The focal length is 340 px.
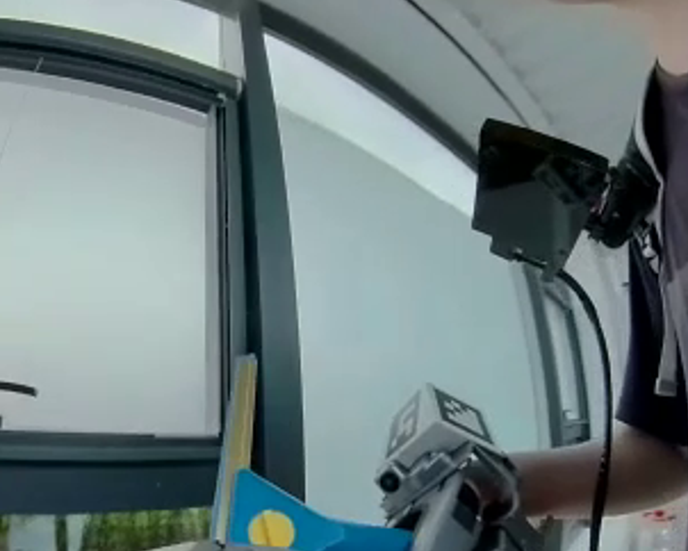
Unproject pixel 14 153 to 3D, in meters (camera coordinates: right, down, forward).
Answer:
(-0.553, -0.273, 0.452)

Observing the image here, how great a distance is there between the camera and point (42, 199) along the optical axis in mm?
458

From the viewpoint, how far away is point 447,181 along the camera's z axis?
179.5 cm

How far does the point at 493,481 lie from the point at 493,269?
169.8cm

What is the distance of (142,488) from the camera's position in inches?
13.51

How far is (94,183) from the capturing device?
0.54m

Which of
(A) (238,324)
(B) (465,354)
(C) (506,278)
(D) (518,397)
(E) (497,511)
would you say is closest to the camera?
(E) (497,511)

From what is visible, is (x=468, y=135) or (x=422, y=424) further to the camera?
(x=468, y=135)

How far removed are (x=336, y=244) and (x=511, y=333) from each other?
1.20 m

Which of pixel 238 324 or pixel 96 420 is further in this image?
pixel 238 324

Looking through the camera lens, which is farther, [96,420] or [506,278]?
[506,278]

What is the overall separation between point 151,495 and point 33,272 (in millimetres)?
400

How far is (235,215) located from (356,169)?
626mm

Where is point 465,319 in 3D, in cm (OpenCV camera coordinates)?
(45.0, 14.8, 132.3)

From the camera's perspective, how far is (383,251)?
1067mm

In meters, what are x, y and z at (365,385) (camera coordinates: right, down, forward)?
(0.057, 0.245, 0.777)

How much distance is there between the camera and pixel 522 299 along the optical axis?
1.99m

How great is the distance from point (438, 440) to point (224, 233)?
19.82 inches

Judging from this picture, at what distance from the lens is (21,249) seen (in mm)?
400

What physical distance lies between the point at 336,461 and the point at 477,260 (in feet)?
4.16

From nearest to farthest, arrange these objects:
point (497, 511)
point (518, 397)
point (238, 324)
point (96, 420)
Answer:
point (497, 511) → point (96, 420) → point (238, 324) → point (518, 397)

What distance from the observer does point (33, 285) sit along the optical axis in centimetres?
39.2

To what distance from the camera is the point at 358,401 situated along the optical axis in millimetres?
740
